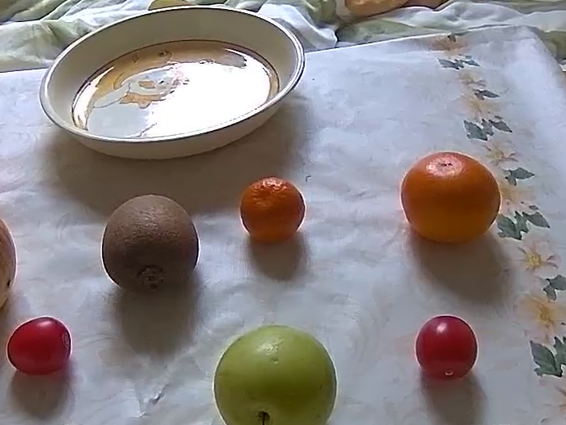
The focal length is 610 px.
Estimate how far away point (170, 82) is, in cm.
45.6
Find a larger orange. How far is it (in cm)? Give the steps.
Position in the image: (449, 190)
Opposite edges: (401, 196), (500, 196)
Size in pixels = 500 - 401 = 99 px
Physical size ~ 5.7 cm
Depth = focal length * physical size / size in pixels = 610 * 5.7 / 99 = 35.1 cm
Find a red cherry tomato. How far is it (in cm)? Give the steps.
Position in the image: (445, 345)
Opposite edges: (446, 315), (446, 378)
Size in pixels = 378 - 315 = 63 px
Physical size ~ 3.0 cm
Depth = focal length * physical size / size in pixels = 610 * 3.0 / 63 = 29.0 cm
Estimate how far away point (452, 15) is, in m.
0.908
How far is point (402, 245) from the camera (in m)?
0.353
